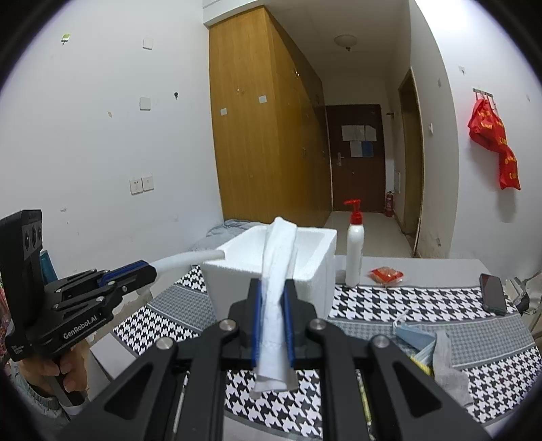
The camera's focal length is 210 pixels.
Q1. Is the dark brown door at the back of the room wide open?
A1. No, the door is closed.

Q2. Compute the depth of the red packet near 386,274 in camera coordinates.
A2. Around 0.44 m

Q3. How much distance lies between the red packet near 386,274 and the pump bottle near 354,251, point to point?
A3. Around 0.12 m

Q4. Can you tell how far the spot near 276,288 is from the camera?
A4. Around 0.11 m

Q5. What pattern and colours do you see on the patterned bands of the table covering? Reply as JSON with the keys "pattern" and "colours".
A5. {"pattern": "houndstooth-like check", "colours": ["black", "white"]}

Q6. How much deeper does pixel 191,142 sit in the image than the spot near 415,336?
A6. Around 1.15 m

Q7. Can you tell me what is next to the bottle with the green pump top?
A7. The pump top is red, not green; a white box and a red packet are beside it.

